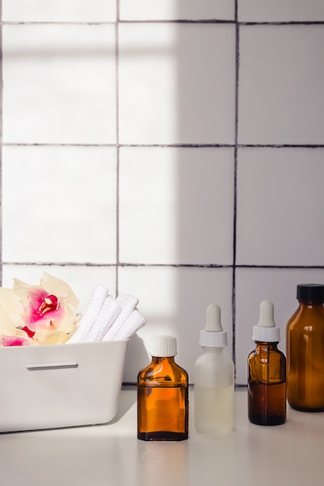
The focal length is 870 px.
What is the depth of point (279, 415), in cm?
71.3
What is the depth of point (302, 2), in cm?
81.9
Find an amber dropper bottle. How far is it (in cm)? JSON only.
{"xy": [266, 372], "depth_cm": 71.7}
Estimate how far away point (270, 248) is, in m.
0.826
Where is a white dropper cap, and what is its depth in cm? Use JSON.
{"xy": [213, 329], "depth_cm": 69.3}
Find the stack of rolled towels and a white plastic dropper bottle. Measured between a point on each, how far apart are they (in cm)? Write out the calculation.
Stack of rolled towels: pixel (108, 317), depth: about 73.3 cm
White plastic dropper bottle: pixel (213, 380), depth: about 69.4 cm
Difference in the image plane: about 9.8 cm
Depth difference = 73.3 - 69.4 = 3.9 cm
Distance = sqrt(difference in the image plane^2 + depth difference^2) = sqrt(9.8^2 + 3.9^2) = 10.5 cm
